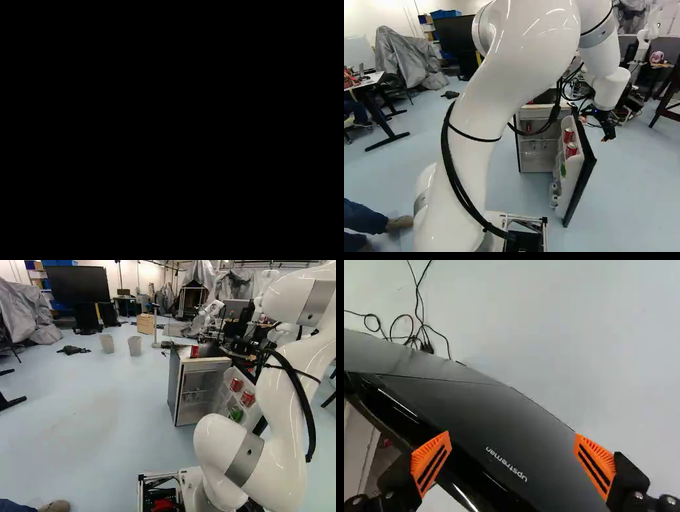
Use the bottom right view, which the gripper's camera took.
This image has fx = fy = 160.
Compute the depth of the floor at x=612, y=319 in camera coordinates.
84.2cm
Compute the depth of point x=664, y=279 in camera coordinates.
78.6cm
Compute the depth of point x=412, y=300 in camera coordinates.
119.1cm
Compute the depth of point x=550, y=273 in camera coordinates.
93.3cm
